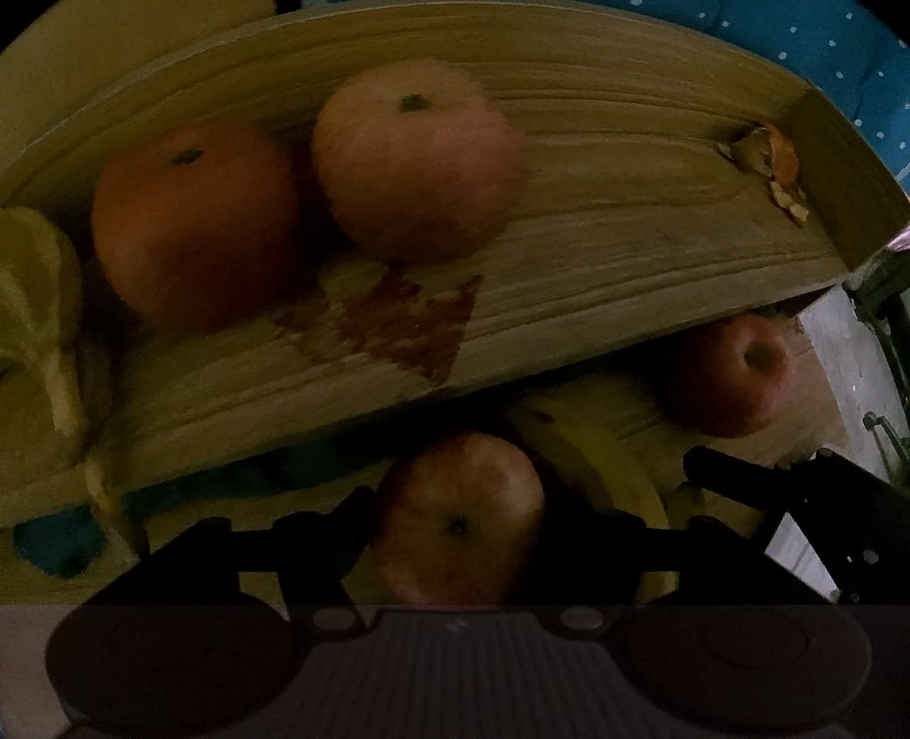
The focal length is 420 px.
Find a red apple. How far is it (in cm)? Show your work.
Location: (462, 509)
Edges: (384, 510), (535, 530)
Apparent size = sqrt((535 - 384)**2 + (530 - 510)**2) = 152 px
Real size ~ 4.9 cm
Distance from the camera = focal length * real size / apparent size = 420 * 4.9 / 152 = 13.5 cm
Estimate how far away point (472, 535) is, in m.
0.125
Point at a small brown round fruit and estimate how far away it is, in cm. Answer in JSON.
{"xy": [421, 170], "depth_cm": 9.4}
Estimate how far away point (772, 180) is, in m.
0.179
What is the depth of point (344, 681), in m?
0.044
